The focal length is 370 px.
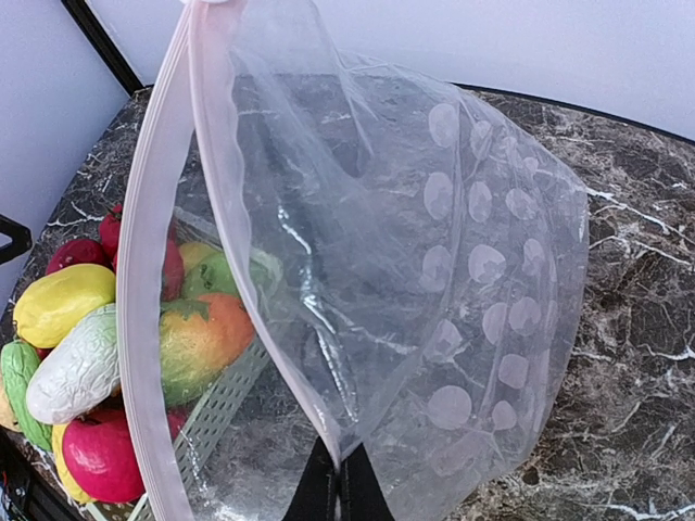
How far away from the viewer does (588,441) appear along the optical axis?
0.255m

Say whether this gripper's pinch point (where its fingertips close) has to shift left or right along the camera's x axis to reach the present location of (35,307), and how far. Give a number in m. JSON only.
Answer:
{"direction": "left", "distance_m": 0.236}

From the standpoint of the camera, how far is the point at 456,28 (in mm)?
418

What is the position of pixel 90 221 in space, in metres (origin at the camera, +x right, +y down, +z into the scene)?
(-0.401, -0.064, 0.511)

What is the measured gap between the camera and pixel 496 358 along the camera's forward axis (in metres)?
0.190

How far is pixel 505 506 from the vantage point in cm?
24.9

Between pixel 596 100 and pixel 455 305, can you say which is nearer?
pixel 455 305

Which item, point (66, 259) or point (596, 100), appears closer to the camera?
point (66, 259)

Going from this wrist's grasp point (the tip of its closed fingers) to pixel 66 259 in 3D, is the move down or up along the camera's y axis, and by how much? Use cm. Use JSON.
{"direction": "up", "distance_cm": 5.3}

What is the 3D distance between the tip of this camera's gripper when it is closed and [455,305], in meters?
0.114

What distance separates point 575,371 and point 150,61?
2.869 feet

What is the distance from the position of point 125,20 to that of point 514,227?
0.765m

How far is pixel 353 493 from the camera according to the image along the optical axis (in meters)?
0.066

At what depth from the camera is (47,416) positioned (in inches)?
7.86

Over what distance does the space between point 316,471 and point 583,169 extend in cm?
45.7

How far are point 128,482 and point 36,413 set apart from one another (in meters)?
0.091

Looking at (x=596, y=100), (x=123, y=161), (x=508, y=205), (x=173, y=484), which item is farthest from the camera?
(x=123, y=161)

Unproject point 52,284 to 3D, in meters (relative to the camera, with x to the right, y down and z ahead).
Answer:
(-0.221, 0.018, 0.230)

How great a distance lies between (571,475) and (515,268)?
0.215 meters

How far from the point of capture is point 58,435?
0.225 m

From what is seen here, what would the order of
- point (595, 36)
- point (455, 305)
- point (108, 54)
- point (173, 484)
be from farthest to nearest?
point (108, 54) > point (595, 36) > point (455, 305) > point (173, 484)

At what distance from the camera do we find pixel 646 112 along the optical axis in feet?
1.261

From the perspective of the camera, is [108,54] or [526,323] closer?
[526,323]

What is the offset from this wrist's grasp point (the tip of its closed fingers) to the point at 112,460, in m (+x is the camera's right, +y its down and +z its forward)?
(-0.153, 0.084, 0.102)

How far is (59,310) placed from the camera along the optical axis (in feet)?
0.736

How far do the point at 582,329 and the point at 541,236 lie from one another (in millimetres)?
153

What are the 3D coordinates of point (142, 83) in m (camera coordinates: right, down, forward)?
(-0.442, -0.405, 0.699)
